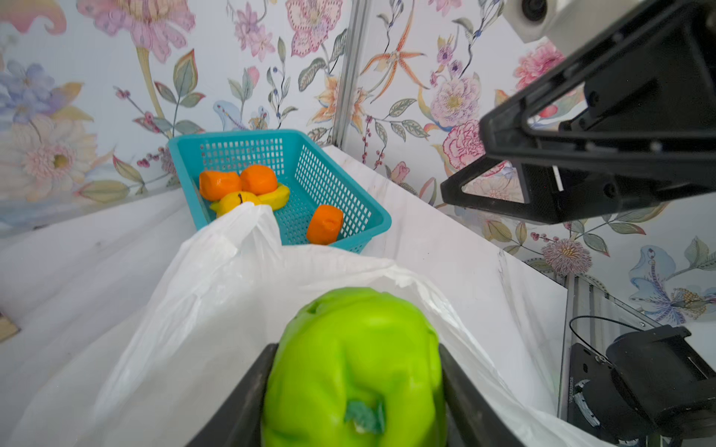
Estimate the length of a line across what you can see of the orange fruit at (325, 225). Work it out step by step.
True size ≈ 5.2 cm
Endpoints: (311, 220), (339, 230)
Apparent size = √((339 - 311)² + (230 - 220)²) = 30 px
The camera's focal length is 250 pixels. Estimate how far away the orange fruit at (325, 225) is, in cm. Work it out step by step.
Distance = focal length · true size / apparent size = 250 · 5.2 / 30 = 43.3 cm
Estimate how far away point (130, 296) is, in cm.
33.4
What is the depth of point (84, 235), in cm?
38.6
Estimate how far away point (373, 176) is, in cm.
72.0
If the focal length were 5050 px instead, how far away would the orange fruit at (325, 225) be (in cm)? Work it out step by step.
Distance = focal length · true size / apparent size = 5050 · 5.2 / 30 = 875.3 cm
